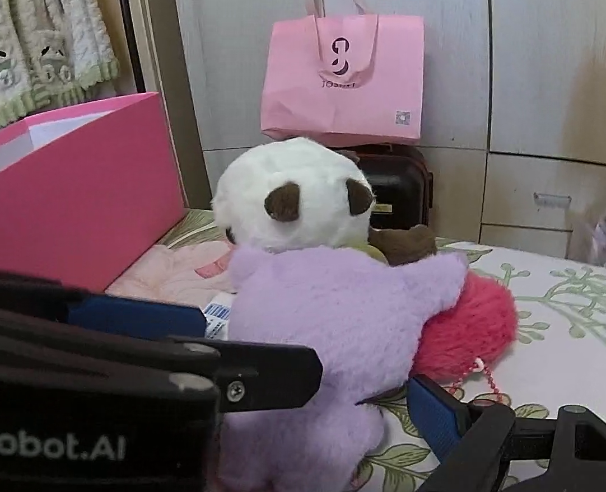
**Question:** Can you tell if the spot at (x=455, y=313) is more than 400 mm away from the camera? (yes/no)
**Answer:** No

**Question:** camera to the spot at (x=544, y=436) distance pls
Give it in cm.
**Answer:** 7.6 cm

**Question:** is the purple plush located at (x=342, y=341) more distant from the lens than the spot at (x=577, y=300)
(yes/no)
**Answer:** No

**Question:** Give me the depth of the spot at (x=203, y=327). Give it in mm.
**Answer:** 163 mm

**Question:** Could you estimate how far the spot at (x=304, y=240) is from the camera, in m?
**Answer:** 0.185 m

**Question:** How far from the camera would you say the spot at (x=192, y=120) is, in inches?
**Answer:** 48.2 in

